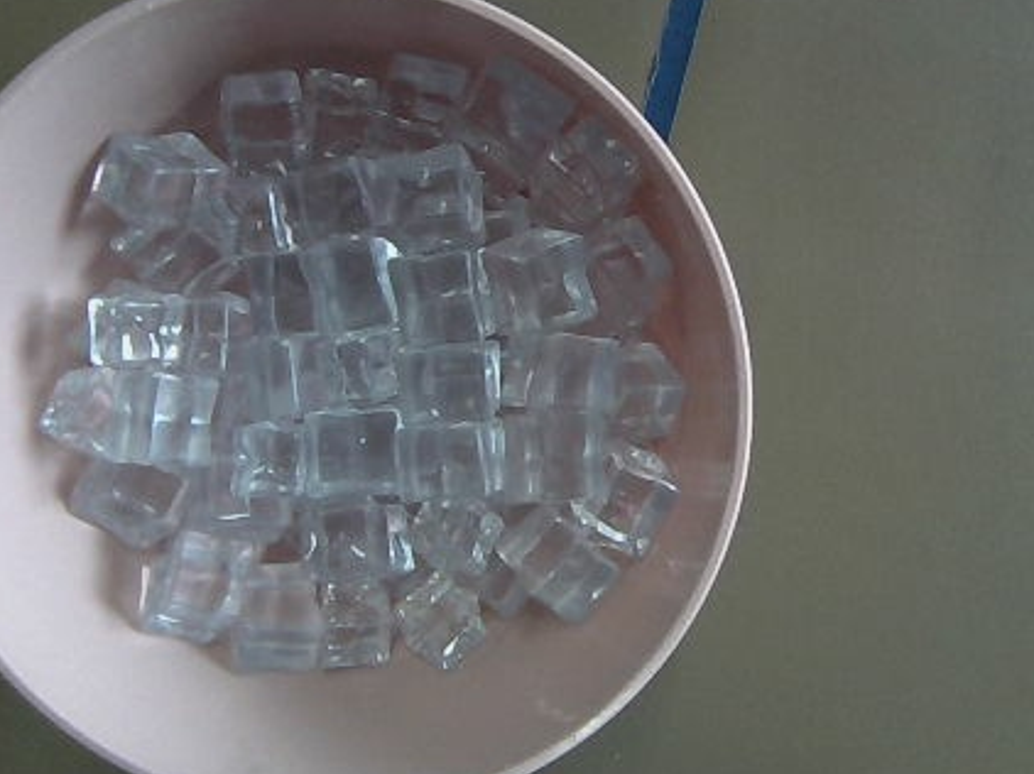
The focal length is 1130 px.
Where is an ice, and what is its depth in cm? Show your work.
Pixel: (123, 498)
Endpoints: (83, 471), (176, 526)
Size in the image = √((176 − 83)² + (526 − 471)²) = 108 px
Actual size ≈ 2.9 cm
Distance from the camera = focal length × actual size ÷ size in the image = 1130 × 2.9 ÷ 108 = 30.3 cm
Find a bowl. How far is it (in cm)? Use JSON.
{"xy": [405, 738], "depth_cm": 30.4}
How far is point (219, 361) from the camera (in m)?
0.303
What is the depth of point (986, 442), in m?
0.363
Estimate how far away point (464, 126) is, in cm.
29.9
